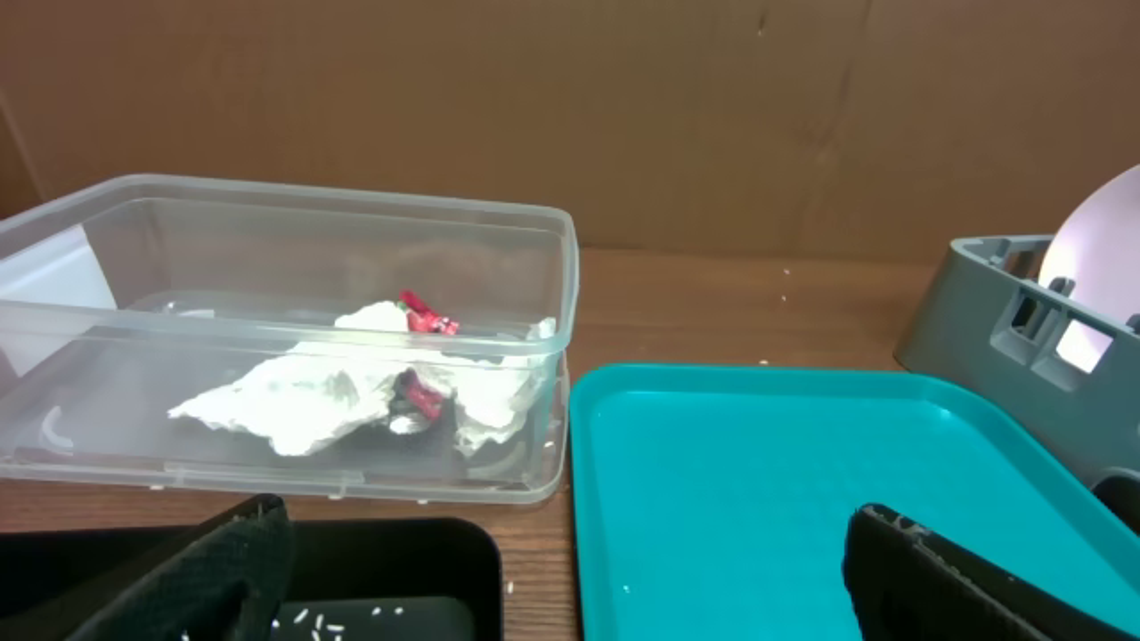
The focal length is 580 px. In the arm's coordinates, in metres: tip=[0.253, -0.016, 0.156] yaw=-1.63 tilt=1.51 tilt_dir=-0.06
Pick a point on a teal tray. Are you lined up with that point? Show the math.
Teal tray: at (734, 456)
Spot straight below the gripper: below the picture
Gap right in the picture ≈ 0.115 m
Gap up in the picture ≈ 0.200 m
Picture right, in the arm's axes = (cos(yaw), sin(yaw)) = (cos(-1.63), sin(-1.63)) = (-0.059, -0.998)
Picture up, in the arm's axes = (-sin(yaw), cos(yaw)) = (0.998, -0.059)
Move = gap right × picture right + gap up × picture up = 0.115 × (-0.059, -0.998) + 0.200 × (0.998, -0.059) = (0.193, -0.127) m
New position = tip + move = (0.253, -0.016) + (0.193, -0.127) = (0.446, -0.143) m
Distance to move = √(0.193² + (-0.127)²) = 0.231 m
Lined up (within 0.02 m)? 0.231 ≥ 0.02, so no
